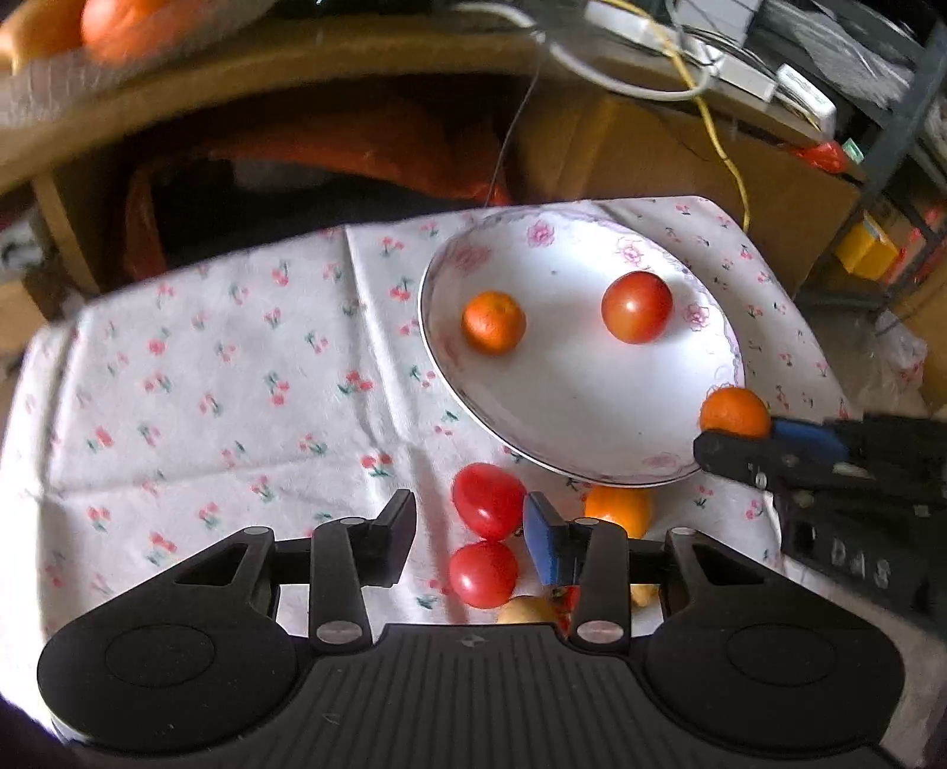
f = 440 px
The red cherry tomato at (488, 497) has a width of 34mm.
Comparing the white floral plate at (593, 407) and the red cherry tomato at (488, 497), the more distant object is the white floral plate.
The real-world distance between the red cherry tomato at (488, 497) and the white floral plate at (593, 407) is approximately 79mm.
